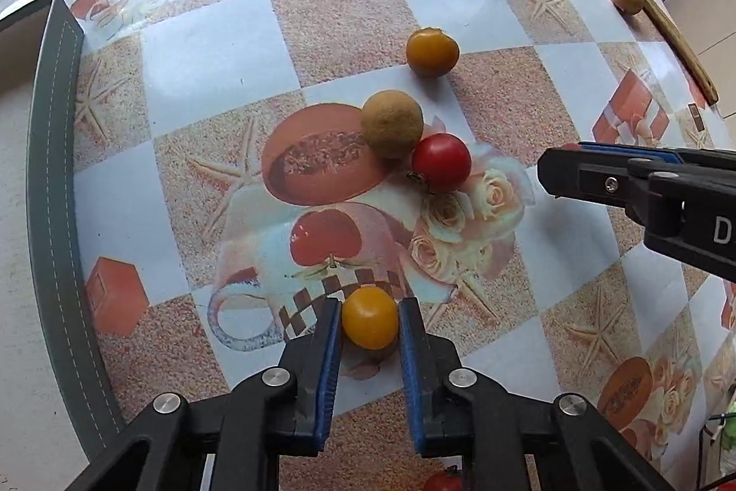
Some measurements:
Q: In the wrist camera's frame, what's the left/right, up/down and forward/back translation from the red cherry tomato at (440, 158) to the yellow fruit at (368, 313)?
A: Left by 26 mm, down by 51 mm, back by 18 mm
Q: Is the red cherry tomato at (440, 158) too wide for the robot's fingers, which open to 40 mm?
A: No
